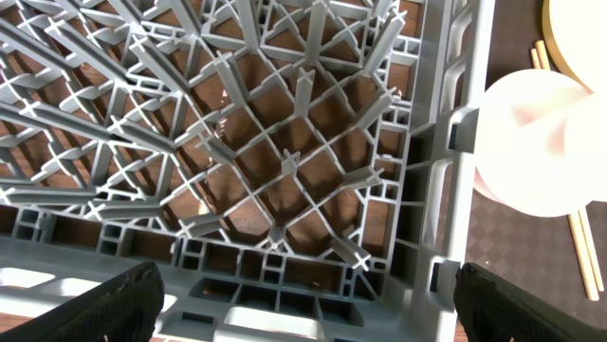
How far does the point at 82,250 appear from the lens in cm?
24.7

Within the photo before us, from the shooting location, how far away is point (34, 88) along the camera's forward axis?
265 millimetres

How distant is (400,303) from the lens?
0.228 metres

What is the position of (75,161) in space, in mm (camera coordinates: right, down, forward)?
(-199, -9, 263)

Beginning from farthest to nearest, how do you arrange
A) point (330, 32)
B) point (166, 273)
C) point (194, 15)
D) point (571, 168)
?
point (330, 32) → point (194, 15) → point (166, 273) → point (571, 168)

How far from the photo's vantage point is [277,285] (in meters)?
0.254

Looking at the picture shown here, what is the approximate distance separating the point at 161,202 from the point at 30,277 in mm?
92

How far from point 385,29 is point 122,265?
0.843 feet

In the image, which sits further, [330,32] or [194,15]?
[330,32]

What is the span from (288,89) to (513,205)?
0.207m

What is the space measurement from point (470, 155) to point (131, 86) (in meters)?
0.270

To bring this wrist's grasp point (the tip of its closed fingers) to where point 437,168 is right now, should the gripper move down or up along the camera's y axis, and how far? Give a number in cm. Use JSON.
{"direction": "up", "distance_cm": 3.6}

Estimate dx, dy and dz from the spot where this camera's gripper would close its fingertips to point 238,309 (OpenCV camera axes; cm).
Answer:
(-4.4, 5.7, 10.9)

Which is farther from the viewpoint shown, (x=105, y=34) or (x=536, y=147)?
(x=105, y=34)

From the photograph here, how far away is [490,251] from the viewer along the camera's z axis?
0.280 m

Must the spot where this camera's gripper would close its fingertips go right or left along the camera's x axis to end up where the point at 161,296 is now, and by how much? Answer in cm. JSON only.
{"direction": "left", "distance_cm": 4.5}

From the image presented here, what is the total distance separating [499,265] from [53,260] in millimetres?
363

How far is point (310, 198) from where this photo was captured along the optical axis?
27.5 cm

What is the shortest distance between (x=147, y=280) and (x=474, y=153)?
0.182 m

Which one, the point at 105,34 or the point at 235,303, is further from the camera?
the point at 105,34

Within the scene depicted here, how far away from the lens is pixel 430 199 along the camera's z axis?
8.68 inches

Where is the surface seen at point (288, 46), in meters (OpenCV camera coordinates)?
(-0.016, -0.116, 0.285)

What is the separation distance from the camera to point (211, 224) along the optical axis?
0.247m

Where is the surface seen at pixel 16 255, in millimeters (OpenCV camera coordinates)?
(-204, 59, 215)

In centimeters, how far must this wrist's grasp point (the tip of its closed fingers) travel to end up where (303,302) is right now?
17.7

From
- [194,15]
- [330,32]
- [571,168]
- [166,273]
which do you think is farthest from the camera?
[330,32]

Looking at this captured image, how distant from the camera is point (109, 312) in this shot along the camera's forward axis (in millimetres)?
73
